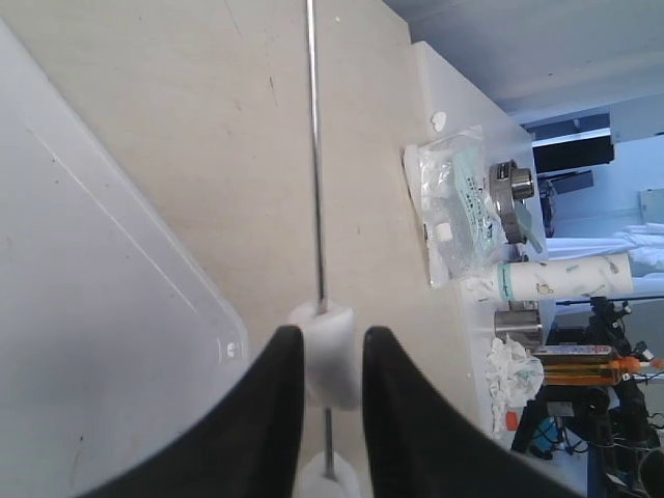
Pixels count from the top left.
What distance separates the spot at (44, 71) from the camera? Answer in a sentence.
In camera coordinates, the spot at (44, 71) has a depth of 9.7 inches.
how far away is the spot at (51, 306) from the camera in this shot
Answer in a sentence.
The distance between the camera and the spot at (51, 306) comes out to 9.0 inches.
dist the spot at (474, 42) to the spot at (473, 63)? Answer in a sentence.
A string stretched from the spot at (474, 42) to the spot at (473, 63) would measure 4.4 inches.
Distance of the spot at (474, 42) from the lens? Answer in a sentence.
Seen from the camera, the spot at (474, 42) lies at a depth of 43.6 inches.
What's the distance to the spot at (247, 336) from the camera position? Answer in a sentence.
From the viewpoint of this photo, the spot at (247, 336) is 13.3 inches away.
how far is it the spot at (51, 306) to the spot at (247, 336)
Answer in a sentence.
The segment joining the spot at (51, 306) and the spot at (247, 336) has a length of 5.3 inches.
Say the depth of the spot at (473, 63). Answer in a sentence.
From where the picture was taken, the spot at (473, 63) is about 47.8 inches away.
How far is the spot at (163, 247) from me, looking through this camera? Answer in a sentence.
Relative to the camera, the spot at (163, 247) sits at a depth of 11.3 inches.
